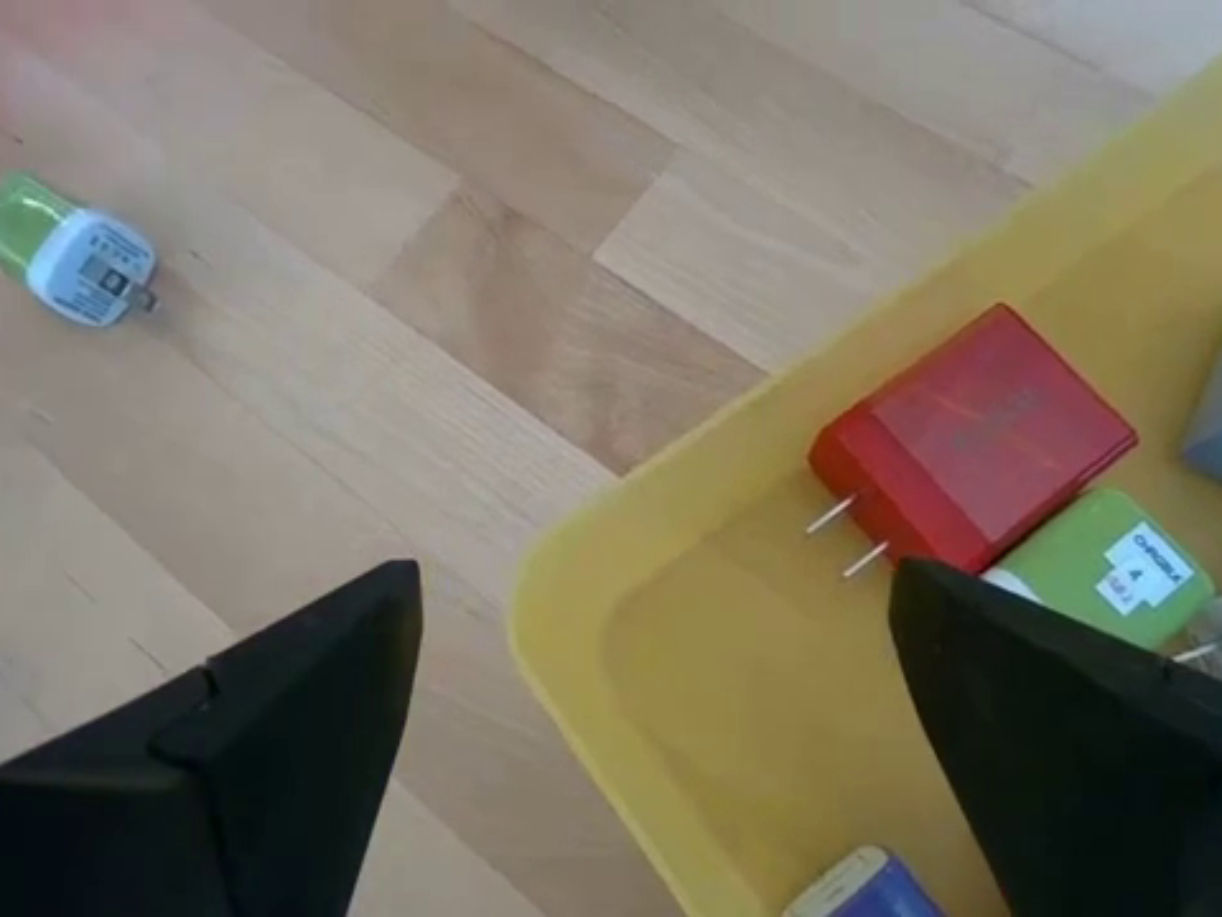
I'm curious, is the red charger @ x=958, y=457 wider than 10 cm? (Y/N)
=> N
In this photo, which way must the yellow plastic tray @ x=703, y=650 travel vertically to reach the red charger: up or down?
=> Up
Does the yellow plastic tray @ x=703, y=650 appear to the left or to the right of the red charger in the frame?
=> Left
